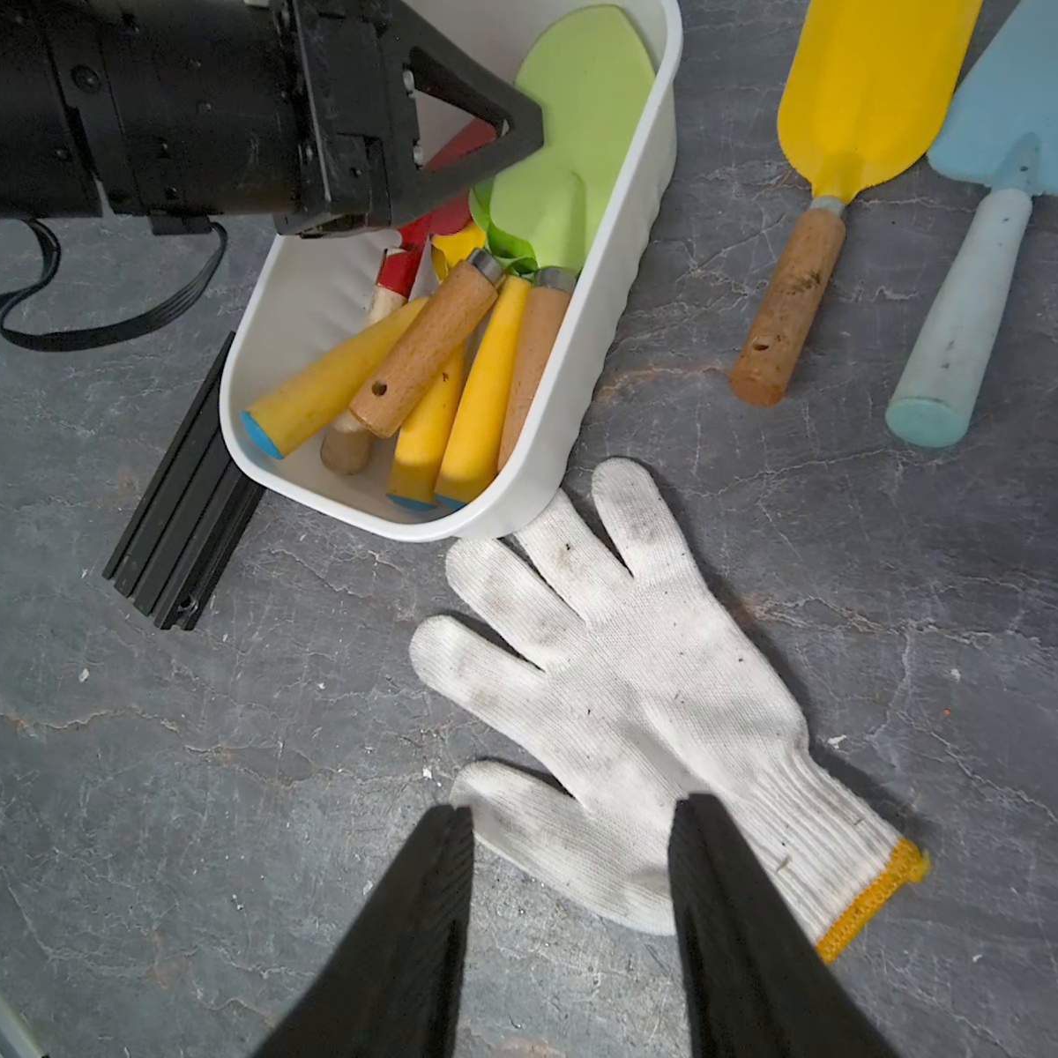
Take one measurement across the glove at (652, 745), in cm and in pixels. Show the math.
Real size ≈ 13.0 cm
Opposite edges: (500, 855), (767, 663)
Size in the image = √((767 - 500)² + (855 - 663)²) = 329 px
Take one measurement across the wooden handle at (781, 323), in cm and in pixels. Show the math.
Real size ≈ 9.0 cm
Opposite edges: (749, 403), (832, 200)
Size in the image = √((832 - 749)² + (403 - 200)²) = 219 px
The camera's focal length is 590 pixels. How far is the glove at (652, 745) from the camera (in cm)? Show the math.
Distance from the camera = focal length × real size / size in the image = 590 × 13.0 / 329 = 23.3 cm
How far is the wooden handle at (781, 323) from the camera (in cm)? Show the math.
Distance from the camera = focal length × real size / size in the image = 590 × 9.0 / 219 = 24.2 cm
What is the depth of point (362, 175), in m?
0.181
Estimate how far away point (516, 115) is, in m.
0.233
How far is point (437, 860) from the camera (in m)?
0.084
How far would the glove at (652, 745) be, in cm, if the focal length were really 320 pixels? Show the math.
Distance from the camera = focal length × real size / size in the image = 320 × 13.0 / 329 = 12.6 cm
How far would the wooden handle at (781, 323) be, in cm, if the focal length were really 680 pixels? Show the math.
Distance from the camera = focal length × real size / size in the image = 680 × 9.0 / 219 = 27.9 cm
